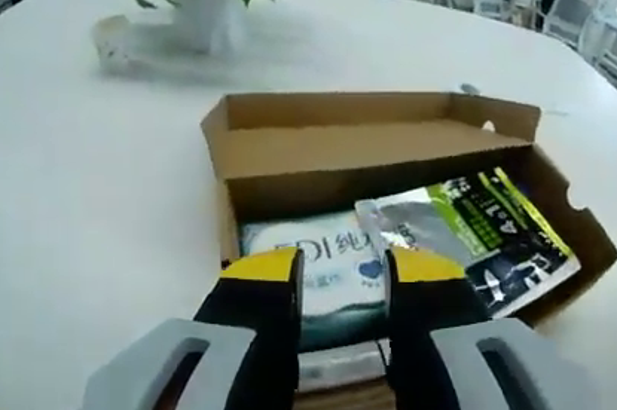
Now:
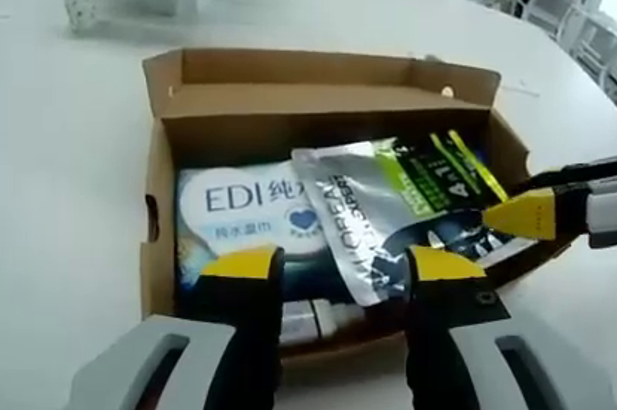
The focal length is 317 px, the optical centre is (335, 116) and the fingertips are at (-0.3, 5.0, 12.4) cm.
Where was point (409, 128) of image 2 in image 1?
[458, 169]
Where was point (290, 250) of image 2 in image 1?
[361, 297]
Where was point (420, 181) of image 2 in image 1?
[473, 222]
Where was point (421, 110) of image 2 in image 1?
[471, 153]
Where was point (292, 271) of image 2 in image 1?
[363, 317]
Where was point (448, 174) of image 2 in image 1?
[498, 213]
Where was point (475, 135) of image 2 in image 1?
[517, 170]
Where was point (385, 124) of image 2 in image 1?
[436, 166]
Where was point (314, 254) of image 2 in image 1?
[382, 301]
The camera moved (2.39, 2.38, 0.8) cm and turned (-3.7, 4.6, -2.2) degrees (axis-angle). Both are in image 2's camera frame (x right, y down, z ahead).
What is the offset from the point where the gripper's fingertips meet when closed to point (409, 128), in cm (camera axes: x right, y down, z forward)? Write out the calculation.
In image 1: (458, 169)
Lens distortion: too large to triangulate
Depth ≈ 26.2 cm
Right of the camera ≈ 6.3 cm
Down from the camera ≈ 1.0 cm
From the fingertips = (right, down, depth) − fingertips = (6.3, 1.0, 26.2) − (-0.3, 5.0, 12.4) = (6.6, -4.0, 13.8) cm
Is that point where the fingertips would close? no
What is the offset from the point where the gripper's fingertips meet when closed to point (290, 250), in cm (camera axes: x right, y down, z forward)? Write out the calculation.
In image 1: (361, 297)
Lens distortion: too large to triangulate
Depth ≈ 16.8 cm
Right of the camera ≈ -2.5 cm
Down from the camera ≈ 7.7 cm
From the fingertips = (right, down, depth) − fingertips = (-2.5, 7.7, 16.8) − (-0.3, 5.0, 12.4) = (-2.2, 2.7, 4.4) cm
Is that point where the fingertips would close? no
